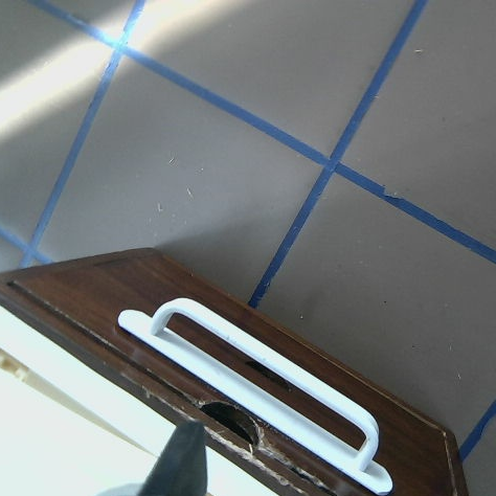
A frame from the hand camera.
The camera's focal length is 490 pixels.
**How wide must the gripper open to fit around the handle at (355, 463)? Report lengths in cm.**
My estimate is 4 cm.

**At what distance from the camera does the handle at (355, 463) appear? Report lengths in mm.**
Close to 300 mm.

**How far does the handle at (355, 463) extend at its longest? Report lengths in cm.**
around 16 cm

